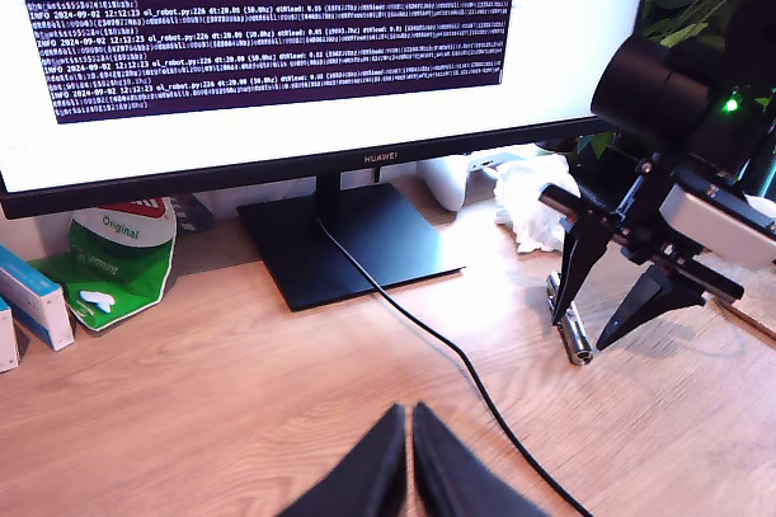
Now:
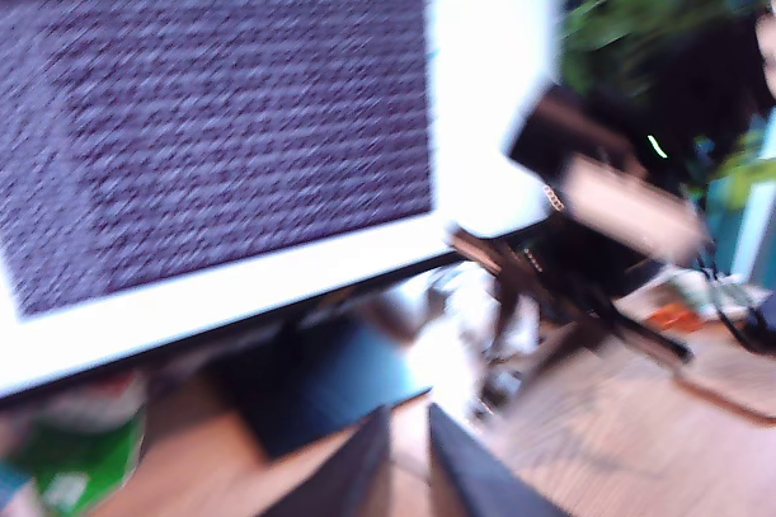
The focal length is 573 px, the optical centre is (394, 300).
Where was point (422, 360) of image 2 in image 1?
[457, 240]
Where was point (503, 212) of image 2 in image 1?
[575, 94]
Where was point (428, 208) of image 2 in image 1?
[495, 78]
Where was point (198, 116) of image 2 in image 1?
out of view
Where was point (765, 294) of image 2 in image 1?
out of view
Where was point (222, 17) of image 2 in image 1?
out of view
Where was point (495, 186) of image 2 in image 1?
[573, 61]
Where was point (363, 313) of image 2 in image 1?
[407, 182]
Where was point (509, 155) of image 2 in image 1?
moved
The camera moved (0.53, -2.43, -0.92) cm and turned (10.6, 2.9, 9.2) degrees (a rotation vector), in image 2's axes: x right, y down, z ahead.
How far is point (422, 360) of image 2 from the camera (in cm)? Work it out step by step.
Same point in image 1: (457, 240)
Lens distortion: small
Without the rotation = (457, 240) rotated by (-10.6, -2.9, -9.2) degrees = (426, 339)
Parallax in y = 339 - 360 = -21 px
Pixels from centre = 339 - 300 = 39 px
Depth = (focal length · move down - pixels from centre · move ahead) / parallax = (573 · (-2.43) - 39 · (-0.92)) / (-21) = (-1392.39 - (-35.88)) / (-21) = -1356.51 / (-21) = 64.6 cm
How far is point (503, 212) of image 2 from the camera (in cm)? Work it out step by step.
Same point in image 1: (575, 94)
Lens distortion: small
Without the rotation = (575, 94) rotated by (-10.6, -2.9, -9.2) degrees = (511, 187)
Parallax in y = 187 - 212 = -25 px
Pixels from centre = 187 - 300 = -113 px
Depth = (focal length · move down - pixels from centre · move ahead) / parallax = (573 · (-2.43) - (-113) · (-0.92)) / (-25) = (-1392.39 - 103.96) / (-25) = -1496.35 / (-25) = 59.9 cm
